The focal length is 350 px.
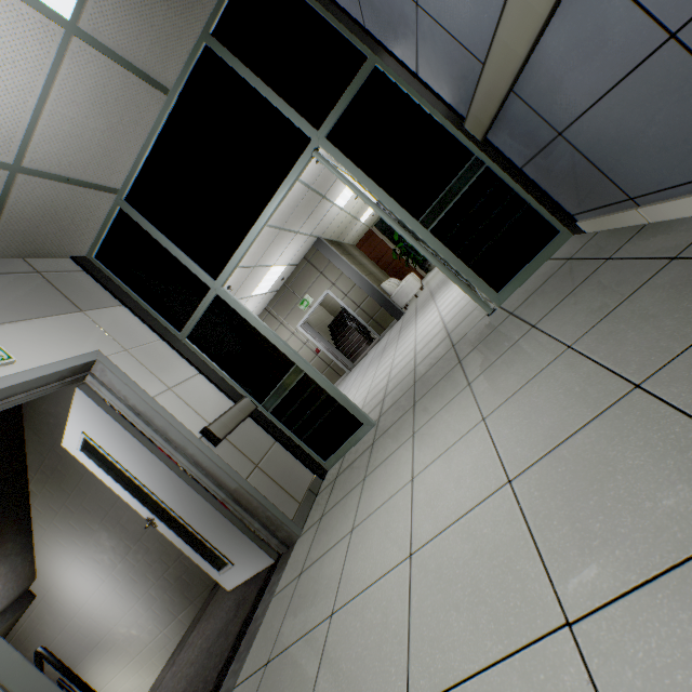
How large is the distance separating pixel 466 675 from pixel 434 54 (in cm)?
277

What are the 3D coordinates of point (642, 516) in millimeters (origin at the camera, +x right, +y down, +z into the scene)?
(666, 382, 776)

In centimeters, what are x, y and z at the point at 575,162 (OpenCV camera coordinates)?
(123, -98, 186)

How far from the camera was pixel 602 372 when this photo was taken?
1.23 m

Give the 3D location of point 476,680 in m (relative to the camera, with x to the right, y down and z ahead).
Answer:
(0.31, 0.78, 0.81)

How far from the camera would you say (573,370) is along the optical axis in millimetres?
1383

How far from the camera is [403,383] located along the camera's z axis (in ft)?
12.0

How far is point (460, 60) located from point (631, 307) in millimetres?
1566

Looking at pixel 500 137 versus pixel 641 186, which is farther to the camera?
pixel 500 137

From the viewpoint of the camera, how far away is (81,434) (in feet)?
9.75

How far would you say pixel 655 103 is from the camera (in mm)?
1199

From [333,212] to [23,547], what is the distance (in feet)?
28.7

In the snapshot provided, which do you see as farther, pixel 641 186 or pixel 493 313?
pixel 493 313

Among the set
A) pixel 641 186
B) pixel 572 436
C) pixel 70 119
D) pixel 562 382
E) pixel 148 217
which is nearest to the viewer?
pixel 572 436

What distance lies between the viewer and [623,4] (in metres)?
1.01

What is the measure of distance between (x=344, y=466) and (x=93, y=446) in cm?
223

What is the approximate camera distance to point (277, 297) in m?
10.5

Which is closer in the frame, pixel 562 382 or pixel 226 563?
pixel 562 382

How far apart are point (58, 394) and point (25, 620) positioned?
3.94m

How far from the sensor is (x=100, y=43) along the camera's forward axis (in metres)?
2.31

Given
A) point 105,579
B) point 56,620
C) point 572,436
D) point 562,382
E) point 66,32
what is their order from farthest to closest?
point 56,620
point 105,579
point 66,32
point 562,382
point 572,436

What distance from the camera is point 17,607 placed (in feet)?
15.3

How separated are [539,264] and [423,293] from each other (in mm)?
7150
